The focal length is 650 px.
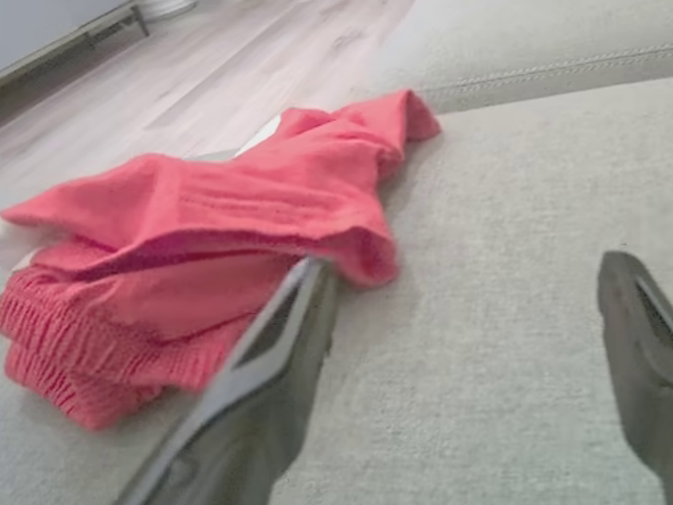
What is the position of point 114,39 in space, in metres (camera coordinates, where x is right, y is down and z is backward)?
(-1.046, -1.025, -3.313)

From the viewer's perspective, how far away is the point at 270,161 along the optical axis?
0.280 m

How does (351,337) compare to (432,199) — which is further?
(432,199)

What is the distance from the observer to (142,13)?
323.8 centimetres

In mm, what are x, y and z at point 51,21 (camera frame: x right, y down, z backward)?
(-1055, -867, -2623)

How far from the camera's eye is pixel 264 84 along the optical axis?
6.382 feet

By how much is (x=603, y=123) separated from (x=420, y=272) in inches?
5.78

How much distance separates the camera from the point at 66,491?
0.240 meters

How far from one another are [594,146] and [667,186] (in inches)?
2.29

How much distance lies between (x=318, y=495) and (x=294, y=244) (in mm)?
85

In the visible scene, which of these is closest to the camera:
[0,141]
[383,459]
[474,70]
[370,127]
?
[383,459]

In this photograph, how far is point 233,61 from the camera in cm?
226.2

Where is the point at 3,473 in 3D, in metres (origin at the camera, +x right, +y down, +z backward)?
(-0.117, 0.079, -0.260)

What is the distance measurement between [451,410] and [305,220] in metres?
0.090

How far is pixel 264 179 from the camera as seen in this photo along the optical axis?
26.5cm

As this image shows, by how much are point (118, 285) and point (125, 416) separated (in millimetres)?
60

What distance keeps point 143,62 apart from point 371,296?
8.613 ft

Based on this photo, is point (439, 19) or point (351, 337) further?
point (439, 19)

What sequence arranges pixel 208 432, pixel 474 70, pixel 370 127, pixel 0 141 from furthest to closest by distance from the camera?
pixel 0 141 > pixel 474 70 > pixel 370 127 > pixel 208 432

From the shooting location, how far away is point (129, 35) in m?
3.271

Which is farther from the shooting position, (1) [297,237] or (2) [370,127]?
(2) [370,127]

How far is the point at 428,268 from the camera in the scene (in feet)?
0.864

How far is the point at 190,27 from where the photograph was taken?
302.6cm
